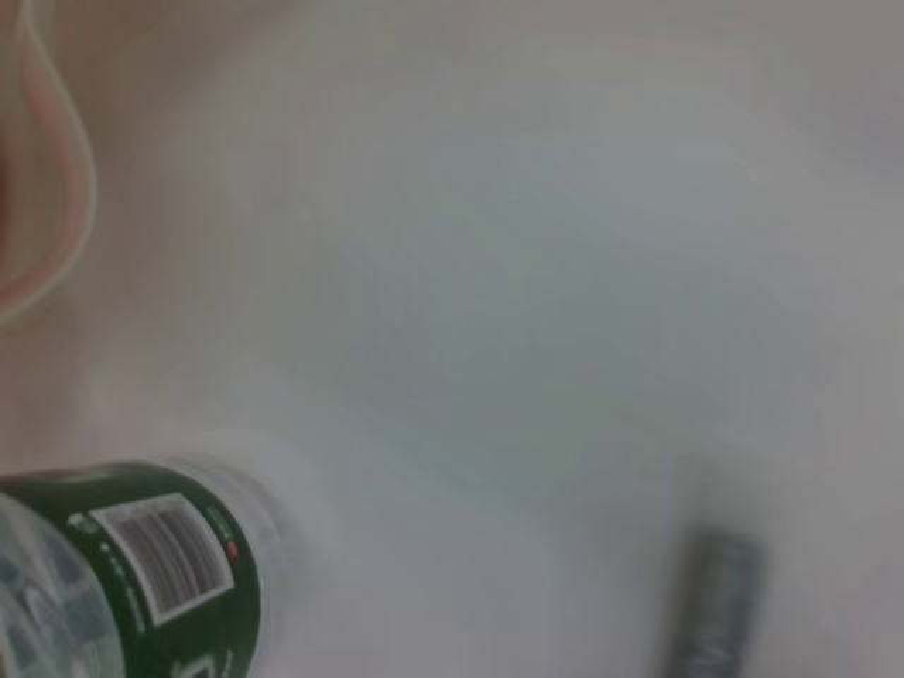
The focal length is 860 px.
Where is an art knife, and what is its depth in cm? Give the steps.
Pixel: (714, 601)
Endpoints: (681, 600), (755, 616)
Apparent size = √((755 − 681)² + (616 − 600)²) = 76 px
True size ≈ 1.5 cm
Depth = focal length × true size / apparent size = 860 × 1.5 / 76 = 17.0 cm
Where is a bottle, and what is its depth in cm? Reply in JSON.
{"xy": [134, 572], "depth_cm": 13.2}
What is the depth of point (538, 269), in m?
0.194
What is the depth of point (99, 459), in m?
0.207
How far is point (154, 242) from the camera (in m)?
0.209
